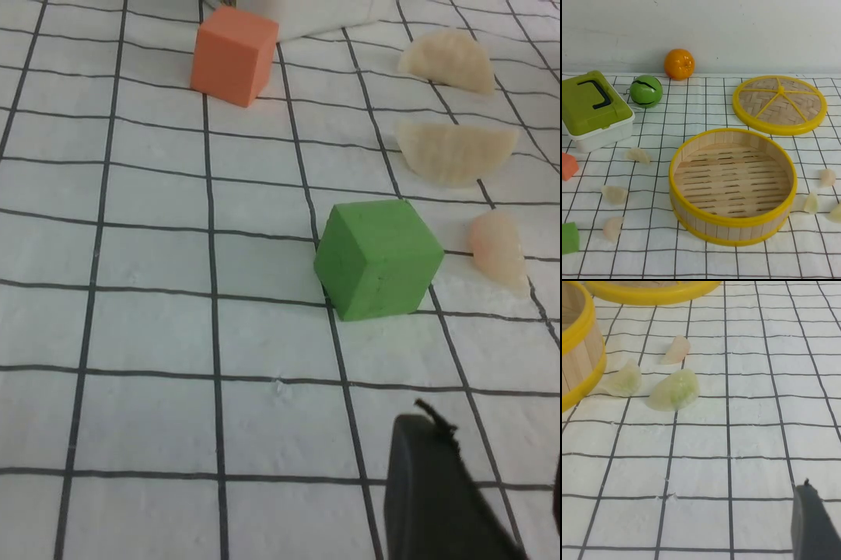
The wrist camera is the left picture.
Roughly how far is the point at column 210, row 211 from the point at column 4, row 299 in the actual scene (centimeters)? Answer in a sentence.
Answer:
The straight-line distance between the point at column 210, row 211 and the point at column 4, row 299 is 10.2 cm.
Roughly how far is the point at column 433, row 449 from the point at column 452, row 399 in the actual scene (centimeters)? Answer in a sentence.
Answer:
The straight-line distance between the point at column 433, row 449 and the point at column 452, row 399 is 17.6 cm.
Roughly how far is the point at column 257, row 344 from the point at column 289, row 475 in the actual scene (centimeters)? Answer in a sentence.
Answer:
The straight-line distance between the point at column 257, row 344 and the point at column 289, row 475 is 5.6 cm.
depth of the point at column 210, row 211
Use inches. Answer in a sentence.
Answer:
From where the picture was taken, the point at column 210, row 211 is about 12.6 in away.
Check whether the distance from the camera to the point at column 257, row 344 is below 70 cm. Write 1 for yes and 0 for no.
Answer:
1
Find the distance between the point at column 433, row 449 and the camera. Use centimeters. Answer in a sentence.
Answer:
The camera is separated from the point at column 433, row 449 by 10.3 cm.
